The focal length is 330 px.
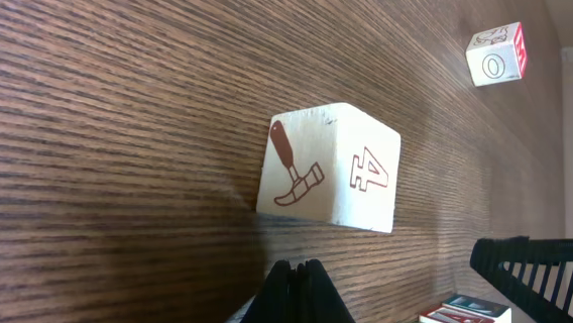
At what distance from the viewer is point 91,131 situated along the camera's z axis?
0.070 m

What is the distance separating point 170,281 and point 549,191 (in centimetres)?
56.5

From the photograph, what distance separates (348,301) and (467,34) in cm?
21.1

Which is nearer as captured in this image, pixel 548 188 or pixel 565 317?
pixel 565 317

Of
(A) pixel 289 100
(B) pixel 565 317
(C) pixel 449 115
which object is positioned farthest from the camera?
(C) pixel 449 115

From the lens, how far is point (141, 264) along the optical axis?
7.6 centimetres

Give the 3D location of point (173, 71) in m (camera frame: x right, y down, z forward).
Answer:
(-0.028, -0.023, 0.083)

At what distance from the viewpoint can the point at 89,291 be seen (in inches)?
2.72

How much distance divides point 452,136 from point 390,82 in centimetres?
8.0

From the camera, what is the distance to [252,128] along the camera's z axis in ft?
0.325

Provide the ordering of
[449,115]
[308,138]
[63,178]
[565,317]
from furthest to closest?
[449,115] > [565,317] > [308,138] > [63,178]

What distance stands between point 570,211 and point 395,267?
2.102 feet

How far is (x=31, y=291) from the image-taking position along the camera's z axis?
0.207 ft

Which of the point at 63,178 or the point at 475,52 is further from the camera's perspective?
the point at 475,52

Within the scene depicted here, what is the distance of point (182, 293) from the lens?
8.3cm

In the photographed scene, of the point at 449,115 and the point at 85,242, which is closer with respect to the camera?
the point at 85,242

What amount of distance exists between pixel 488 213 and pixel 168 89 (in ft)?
0.874

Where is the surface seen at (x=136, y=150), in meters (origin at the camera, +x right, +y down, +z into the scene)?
(-0.034, -0.002, 0.076)

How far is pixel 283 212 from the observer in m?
0.089

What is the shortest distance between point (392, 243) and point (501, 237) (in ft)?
0.645

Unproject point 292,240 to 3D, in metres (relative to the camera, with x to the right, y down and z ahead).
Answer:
(0.002, 0.026, 0.109)

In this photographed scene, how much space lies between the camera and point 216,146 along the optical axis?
0.090 m

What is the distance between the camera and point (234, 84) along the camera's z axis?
95mm
